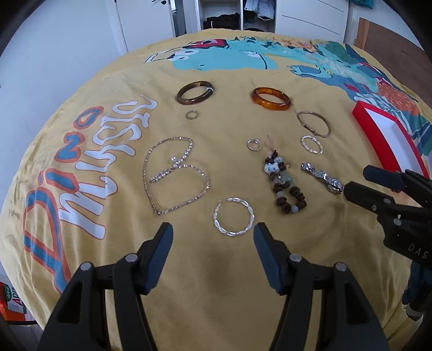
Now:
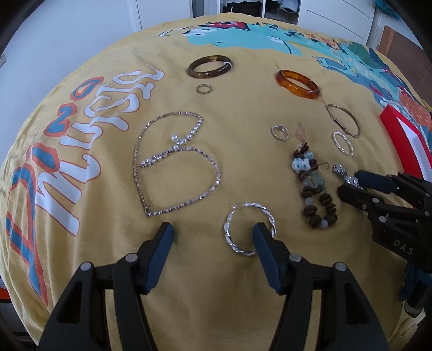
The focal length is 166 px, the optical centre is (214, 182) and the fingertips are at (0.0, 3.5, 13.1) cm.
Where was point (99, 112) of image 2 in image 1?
[108, 141]
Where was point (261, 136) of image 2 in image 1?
[239, 149]
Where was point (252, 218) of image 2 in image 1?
[234, 209]
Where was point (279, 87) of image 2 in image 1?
[254, 105]
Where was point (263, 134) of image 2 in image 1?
[240, 148]
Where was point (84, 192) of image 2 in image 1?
[106, 204]
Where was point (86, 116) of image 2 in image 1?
[95, 144]
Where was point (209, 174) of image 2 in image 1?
[201, 182]
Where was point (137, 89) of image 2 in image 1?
[137, 119]
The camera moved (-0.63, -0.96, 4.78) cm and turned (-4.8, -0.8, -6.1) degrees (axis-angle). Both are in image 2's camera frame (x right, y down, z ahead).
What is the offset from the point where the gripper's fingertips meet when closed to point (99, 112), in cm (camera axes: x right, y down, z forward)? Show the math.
Match in image 1: (108, 141)
Lens distortion: too large to triangulate
Estimated depth ≈ 16.5 cm
Right of the camera ≈ -15.0 cm
Down from the camera ≈ -9.2 cm
Offset = (right, down, depth) − fingertips = (-15.0, -9.2, 16.5) − (0.0, 3.5, 13.1) = (-15.0, -12.7, 3.4) cm
Between the fingers? no
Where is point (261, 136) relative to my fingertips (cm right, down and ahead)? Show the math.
Match in image 1: (239, 149)
Lens distortion: too large to triangulate
Estimated depth ≈ 15.3 cm
Right of the camera ≈ 4.6 cm
Down from the camera ≈ -4.4 cm
Offset = (right, down, depth) − fingertips = (4.6, -4.4, 15.3) − (0.0, 3.5, 13.1) = (4.6, -7.9, 2.2) cm
Between the fingers? no
